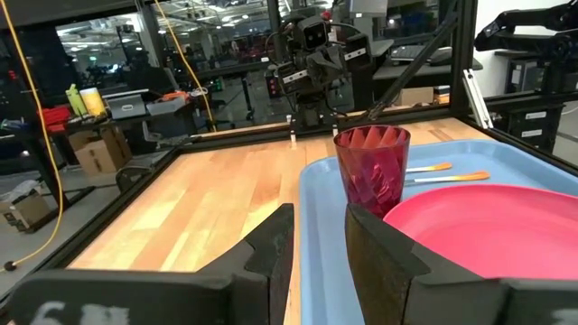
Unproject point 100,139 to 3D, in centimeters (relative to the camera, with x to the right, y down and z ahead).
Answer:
(-214.4, -29.2, 324.9)

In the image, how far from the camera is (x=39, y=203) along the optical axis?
2.591 metres

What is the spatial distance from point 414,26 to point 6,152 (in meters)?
4.913

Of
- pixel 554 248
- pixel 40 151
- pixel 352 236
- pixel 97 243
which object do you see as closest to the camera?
pixel 352 236

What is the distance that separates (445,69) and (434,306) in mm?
1143

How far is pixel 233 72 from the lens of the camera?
3456 mm

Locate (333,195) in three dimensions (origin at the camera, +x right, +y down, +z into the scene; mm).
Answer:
(69, 50, 484)

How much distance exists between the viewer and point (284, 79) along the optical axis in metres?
0.558

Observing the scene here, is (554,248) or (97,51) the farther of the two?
(97,51)

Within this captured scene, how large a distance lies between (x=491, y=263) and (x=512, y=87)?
3.391 m

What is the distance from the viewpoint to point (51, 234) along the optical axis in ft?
7.668

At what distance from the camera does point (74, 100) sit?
218.9 cm

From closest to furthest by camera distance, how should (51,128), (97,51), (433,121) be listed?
(433,121) → (51,128) → (97,51)

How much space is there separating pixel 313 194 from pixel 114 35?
12.284 ft

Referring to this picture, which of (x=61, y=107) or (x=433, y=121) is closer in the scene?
(x=433, y=121)

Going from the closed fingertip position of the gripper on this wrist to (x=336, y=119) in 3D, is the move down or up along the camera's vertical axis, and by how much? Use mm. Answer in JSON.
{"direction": "up", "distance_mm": 140}

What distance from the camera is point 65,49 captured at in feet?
10.670

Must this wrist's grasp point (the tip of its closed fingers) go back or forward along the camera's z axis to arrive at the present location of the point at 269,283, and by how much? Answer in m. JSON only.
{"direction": "back", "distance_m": 0.052}

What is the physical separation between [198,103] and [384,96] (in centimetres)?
200.2

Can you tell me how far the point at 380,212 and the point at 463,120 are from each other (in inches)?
19.54

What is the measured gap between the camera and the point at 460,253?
32.4 cm

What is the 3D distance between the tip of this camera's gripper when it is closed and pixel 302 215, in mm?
312

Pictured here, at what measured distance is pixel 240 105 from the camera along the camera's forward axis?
3.609m

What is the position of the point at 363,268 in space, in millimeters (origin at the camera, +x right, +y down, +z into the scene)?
(21, 30, 84)

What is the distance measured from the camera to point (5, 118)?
71.62 inches

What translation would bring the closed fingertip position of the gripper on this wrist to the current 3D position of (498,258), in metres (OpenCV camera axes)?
(0.216, 0.083, 0.206)

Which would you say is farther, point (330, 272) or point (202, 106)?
point (202, 106)
